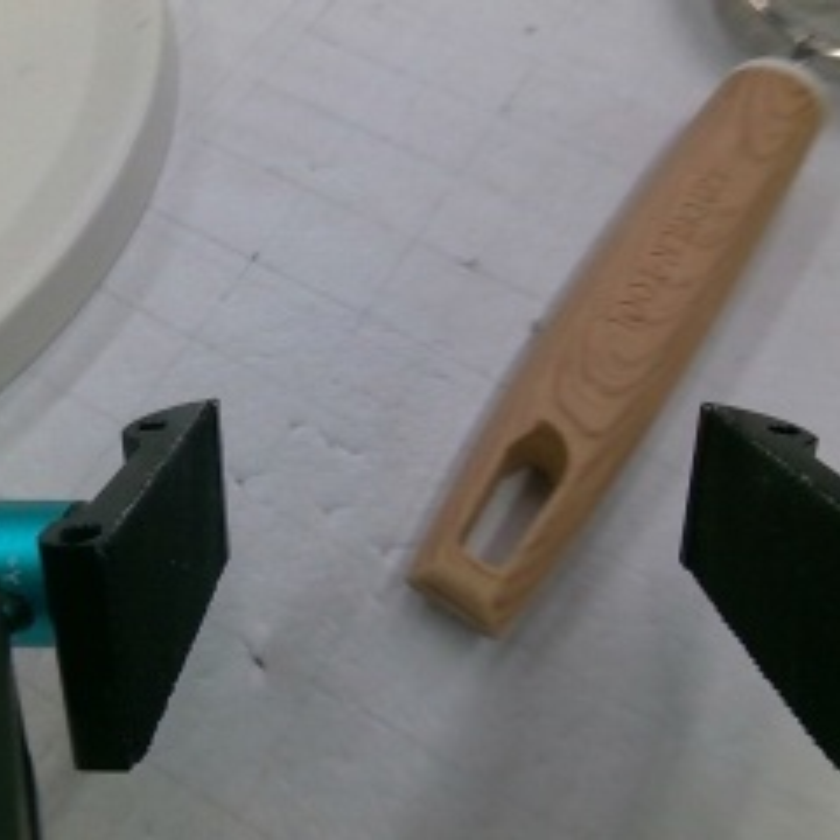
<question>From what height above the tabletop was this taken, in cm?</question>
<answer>About 11.8 centimetres.</answer>
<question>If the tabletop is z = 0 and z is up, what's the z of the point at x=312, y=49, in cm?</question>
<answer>About 0.0 centimetres.</answer>
